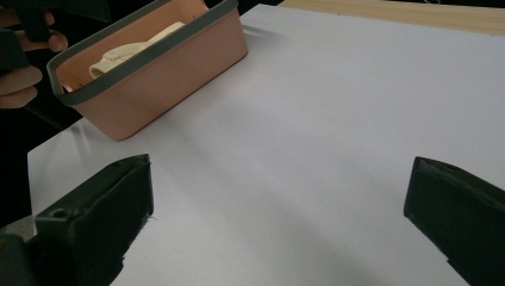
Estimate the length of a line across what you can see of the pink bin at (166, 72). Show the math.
Actual span ≈ 24.1 cm
Opposite edges: (73, 107), (238, 13)
Apparent span = √((238 − 73)² + (107 − 13)²) = 190 px
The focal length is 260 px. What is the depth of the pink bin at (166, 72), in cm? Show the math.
Depth = focal length × actual span ÷ apparent span = 260 × 24.1 ÷ 190 = 33.0 cm
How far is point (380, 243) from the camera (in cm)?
17.6
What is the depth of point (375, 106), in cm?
25.8
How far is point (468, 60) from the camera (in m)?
0.260
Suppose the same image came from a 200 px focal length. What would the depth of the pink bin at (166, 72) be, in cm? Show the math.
Depth = focal length × actual span ÷ apparent span = 200 × 24.1 ÷ 190 = 25.4 cm
